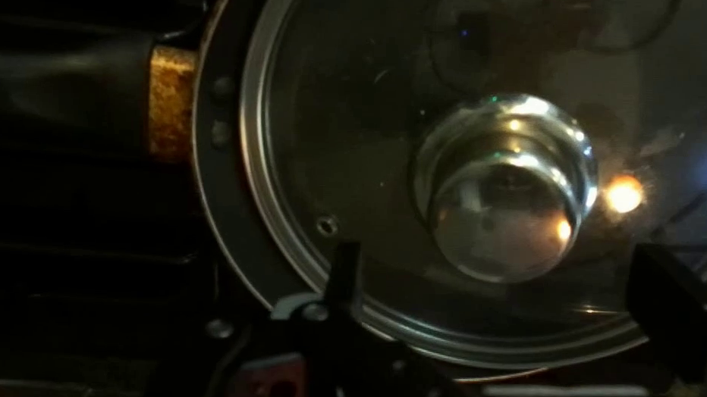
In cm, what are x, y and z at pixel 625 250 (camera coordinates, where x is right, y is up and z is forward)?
(10.9, -2.1, 21.7)

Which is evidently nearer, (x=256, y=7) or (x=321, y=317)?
(x=321, y=317)

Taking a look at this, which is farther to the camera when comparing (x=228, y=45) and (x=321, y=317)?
(x=228, y=45)

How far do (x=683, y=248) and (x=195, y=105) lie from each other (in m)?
0.190

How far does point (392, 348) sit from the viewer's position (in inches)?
3.83

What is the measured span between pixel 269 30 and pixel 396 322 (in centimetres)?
12.6

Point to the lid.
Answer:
[347, 126]

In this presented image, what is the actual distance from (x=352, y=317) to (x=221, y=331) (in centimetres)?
2.7

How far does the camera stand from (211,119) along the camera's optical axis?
19.8 cm

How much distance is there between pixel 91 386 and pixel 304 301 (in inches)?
12.28

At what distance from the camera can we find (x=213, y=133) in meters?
0.201

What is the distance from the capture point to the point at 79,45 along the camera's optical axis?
189 mm

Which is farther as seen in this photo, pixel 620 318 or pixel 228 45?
pixel 620 318

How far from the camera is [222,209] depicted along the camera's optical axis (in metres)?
0.212

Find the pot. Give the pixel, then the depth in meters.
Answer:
(223, 201), 0.211 meters

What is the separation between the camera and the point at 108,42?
0.189 m

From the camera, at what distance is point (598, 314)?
22.9 cm

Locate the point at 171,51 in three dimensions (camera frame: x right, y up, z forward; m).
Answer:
(-0.061, 0.050, 0.195)

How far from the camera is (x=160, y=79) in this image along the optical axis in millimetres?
191
